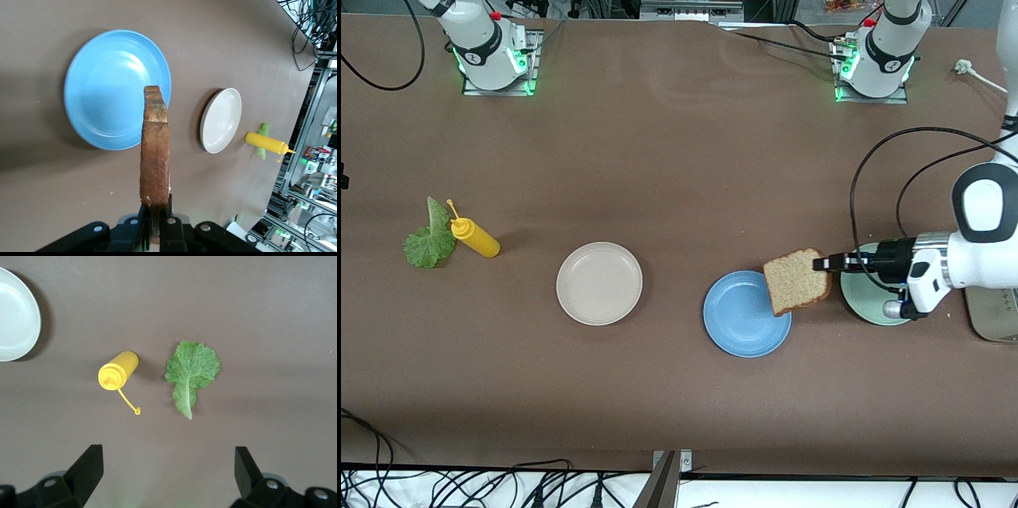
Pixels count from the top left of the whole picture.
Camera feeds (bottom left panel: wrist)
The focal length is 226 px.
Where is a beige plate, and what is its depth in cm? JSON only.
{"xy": [12, 316], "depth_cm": 48.4}
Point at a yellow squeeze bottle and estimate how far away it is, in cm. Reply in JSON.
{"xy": [117, 370], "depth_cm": 37.6}
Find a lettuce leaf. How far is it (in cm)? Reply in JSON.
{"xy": [191, 371], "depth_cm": 50.1}
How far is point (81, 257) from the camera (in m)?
0.461
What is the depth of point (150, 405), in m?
0.544
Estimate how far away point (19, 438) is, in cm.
56.5
